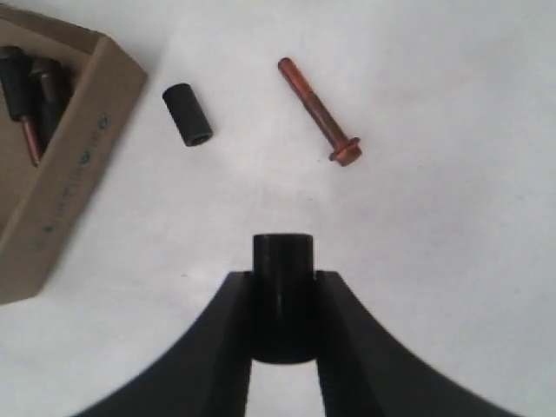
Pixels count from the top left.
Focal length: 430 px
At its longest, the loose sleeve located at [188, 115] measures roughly 1.5 inches.
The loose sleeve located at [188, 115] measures 0.8 inches across.
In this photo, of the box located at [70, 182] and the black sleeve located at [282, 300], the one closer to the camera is the black sleeve.
